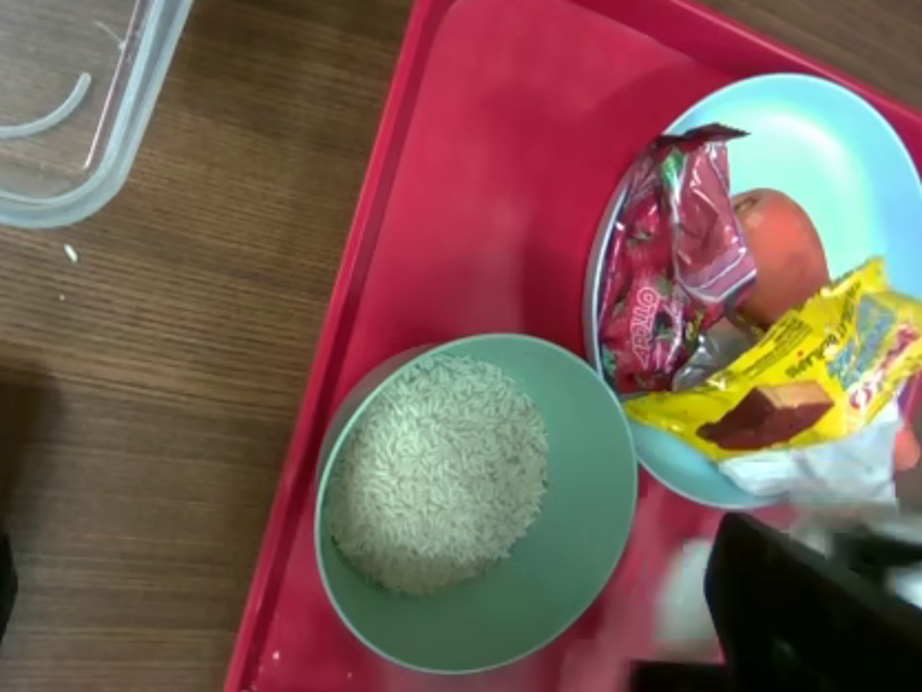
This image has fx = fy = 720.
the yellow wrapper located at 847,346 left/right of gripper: right
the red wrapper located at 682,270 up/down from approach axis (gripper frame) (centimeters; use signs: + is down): 3.7
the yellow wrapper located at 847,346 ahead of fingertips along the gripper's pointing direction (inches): 5.6
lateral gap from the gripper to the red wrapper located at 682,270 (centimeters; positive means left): -11.9
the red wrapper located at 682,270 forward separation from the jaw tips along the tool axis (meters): 0.176
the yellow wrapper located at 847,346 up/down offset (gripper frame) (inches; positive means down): 2.0
